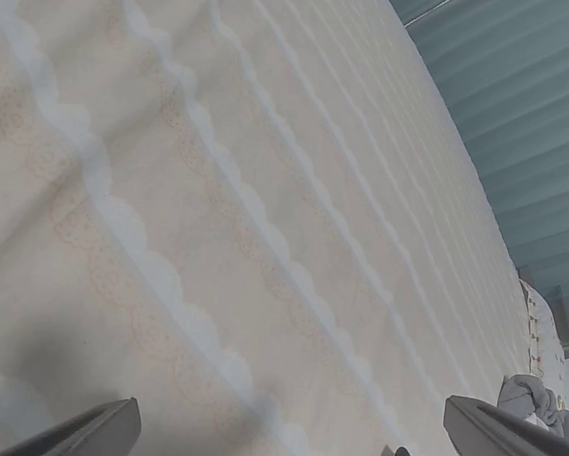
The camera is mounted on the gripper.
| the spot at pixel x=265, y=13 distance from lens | 0.288 metres. |
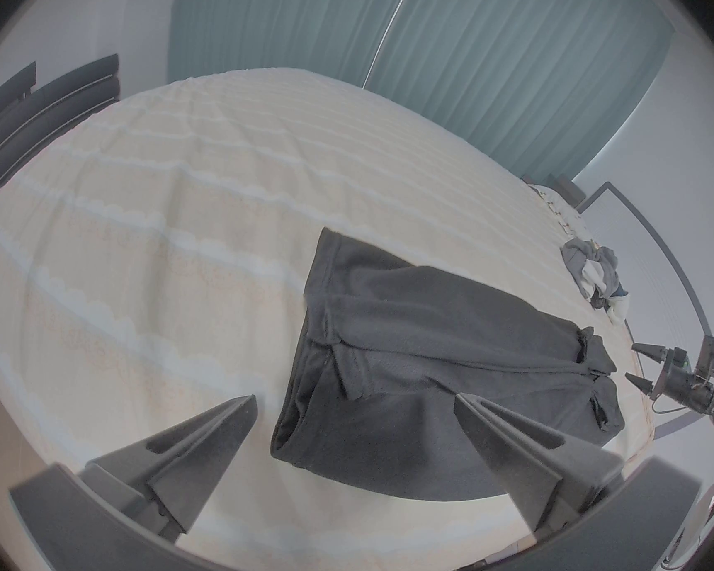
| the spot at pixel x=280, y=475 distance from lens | 0.078 metres. |
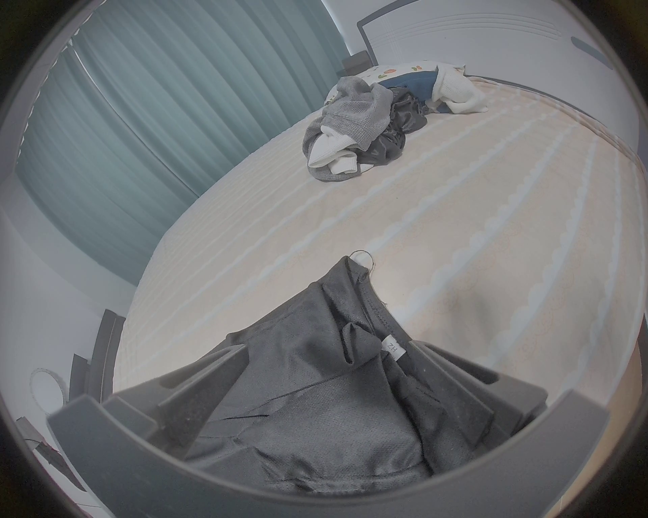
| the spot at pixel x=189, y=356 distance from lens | 0.226 metres. |
